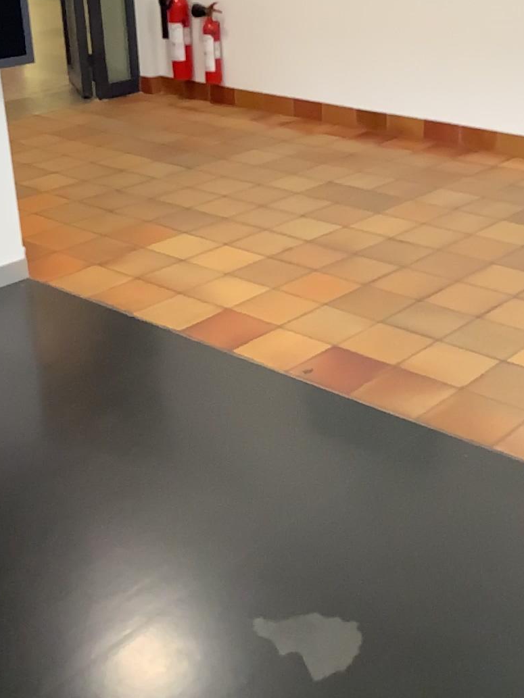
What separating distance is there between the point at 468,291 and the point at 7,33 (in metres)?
1.88

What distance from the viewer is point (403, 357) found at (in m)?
3.45

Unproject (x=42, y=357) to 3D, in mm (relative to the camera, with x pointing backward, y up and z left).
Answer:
(-3523, -27, 712)

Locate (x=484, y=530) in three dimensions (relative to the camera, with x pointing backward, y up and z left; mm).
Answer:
(-2587, -432, -531)

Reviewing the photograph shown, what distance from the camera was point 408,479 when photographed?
281cm

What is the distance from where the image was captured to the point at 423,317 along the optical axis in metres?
3.74

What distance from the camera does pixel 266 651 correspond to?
7.35ft

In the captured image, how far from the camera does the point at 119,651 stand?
2255 mm

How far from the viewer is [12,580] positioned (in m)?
2.47

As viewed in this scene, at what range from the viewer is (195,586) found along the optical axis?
8.02 feet

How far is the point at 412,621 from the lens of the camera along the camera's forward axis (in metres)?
2.30

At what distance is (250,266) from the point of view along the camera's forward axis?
166 inches

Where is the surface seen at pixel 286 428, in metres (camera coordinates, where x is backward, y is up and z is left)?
(-3.07, -0.23, -0.07)
